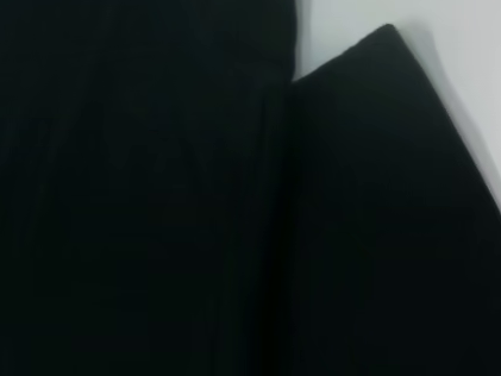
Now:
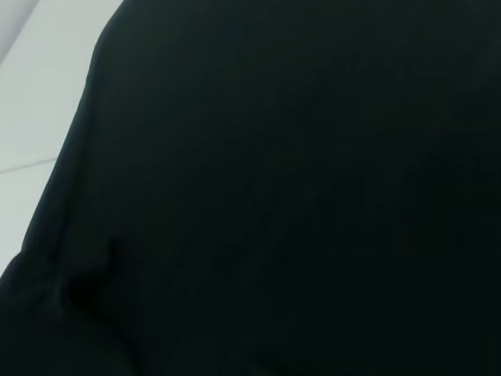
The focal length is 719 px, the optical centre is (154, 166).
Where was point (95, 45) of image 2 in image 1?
out of view
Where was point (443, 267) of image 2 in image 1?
[110, 230]
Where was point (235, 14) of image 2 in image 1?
out of view
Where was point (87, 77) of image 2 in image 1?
out of view
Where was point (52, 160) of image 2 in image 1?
out of view
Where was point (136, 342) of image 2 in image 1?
out of view
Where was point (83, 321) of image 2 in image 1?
out of view
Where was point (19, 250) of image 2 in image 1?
out of view
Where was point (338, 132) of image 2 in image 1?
out of view
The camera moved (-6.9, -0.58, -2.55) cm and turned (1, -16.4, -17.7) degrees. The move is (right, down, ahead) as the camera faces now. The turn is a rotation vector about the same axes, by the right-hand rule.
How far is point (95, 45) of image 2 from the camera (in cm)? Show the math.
Match in image 1: out of view, so can't triangulate
Estimated depth ~ 77.2 cm
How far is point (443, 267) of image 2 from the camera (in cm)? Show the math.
Match in image 1: (110, 230)
Lens distortion: small
Without the rotation = (110, 230) rotated by (-1, 16.4, 17.7) degrees = (295, 259)
Shift in x = 295 - 443 = -148 px
Pixels from centre = 295 - 154 = 141 px
Depth = (focal length * move right - pixels from centre * move ahead) / shift = (719 * (-6.9) - 141 * (-2.55)) / (-148) = (-4961.1 - (-359.55)) / (-148) = -4601.55 / (-148) = 31.1 cm
